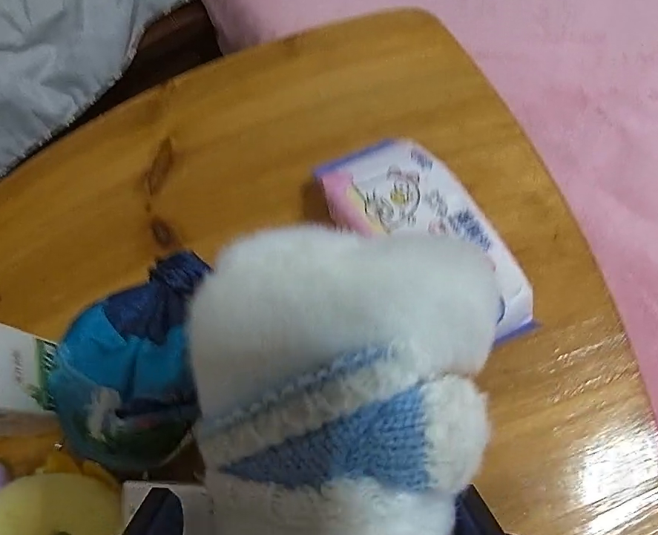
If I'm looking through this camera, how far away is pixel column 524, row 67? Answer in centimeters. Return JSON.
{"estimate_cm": 33.9}
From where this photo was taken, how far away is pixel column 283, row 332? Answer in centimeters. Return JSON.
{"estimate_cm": 8.6}
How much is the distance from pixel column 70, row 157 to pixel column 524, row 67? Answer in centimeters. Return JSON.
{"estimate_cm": 34.2}
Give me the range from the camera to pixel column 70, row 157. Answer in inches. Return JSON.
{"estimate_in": 8.8}
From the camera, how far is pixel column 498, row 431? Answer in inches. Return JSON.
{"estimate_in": 5.3}
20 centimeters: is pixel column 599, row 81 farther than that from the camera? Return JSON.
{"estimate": true}
